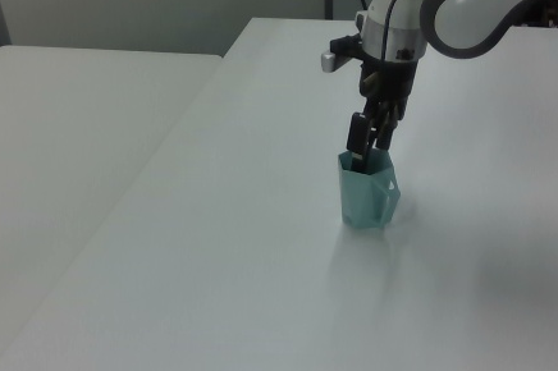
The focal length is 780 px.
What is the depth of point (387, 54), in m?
1.045
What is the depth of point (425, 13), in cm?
92.9
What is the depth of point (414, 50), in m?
1.041
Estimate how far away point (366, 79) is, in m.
1.092
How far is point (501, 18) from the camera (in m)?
0.892
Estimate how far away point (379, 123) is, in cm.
111.7
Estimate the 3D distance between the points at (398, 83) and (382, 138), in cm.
14.4
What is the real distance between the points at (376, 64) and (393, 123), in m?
0.131
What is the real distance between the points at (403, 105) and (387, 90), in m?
0.111
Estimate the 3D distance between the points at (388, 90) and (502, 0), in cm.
22.5
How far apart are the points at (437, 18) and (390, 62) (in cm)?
15.1
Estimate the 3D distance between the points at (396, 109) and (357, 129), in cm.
8.1
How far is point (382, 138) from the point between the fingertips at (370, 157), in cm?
4.1
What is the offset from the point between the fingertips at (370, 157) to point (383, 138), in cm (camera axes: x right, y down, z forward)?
2.3, -3.1, 1.5
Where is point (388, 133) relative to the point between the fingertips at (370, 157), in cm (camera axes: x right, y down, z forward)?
2.9, -3.8, 0.6
